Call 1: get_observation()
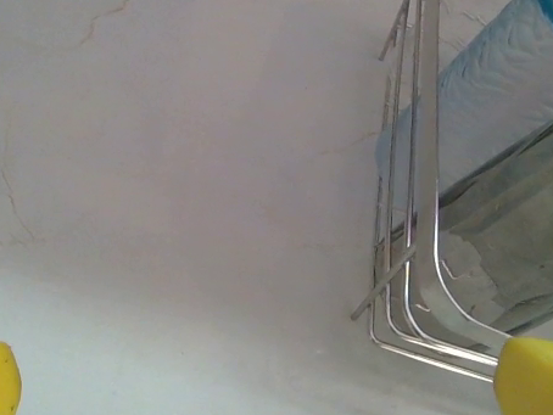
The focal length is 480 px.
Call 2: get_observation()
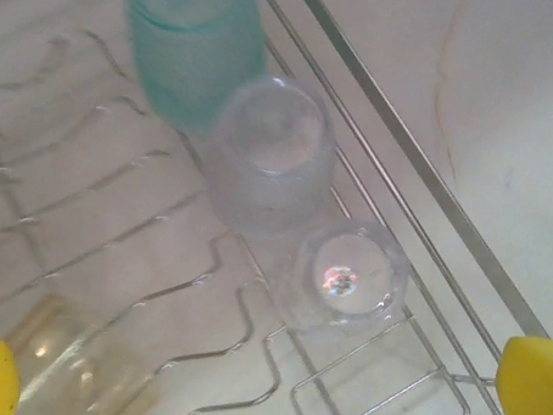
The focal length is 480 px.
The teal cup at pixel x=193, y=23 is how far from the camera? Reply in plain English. Estimated at 19.1cm.
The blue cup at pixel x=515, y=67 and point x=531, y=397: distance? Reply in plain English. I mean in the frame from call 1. Approximately 18.0cm.
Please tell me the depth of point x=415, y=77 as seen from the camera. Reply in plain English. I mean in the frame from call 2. 32.4cm or so.
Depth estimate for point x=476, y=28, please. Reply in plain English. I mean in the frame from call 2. It's roughly 33.3cm from the lens.
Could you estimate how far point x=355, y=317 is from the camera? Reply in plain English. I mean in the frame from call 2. About 20.0cm from the camera.
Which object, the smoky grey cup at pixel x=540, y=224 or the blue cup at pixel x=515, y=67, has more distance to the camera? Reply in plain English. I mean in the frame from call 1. The more distant is the blue cup.
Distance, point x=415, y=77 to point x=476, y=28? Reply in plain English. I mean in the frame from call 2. Best guess: 5.8cm.
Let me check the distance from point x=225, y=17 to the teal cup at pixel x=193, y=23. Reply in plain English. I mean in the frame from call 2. 1.4cm or so.
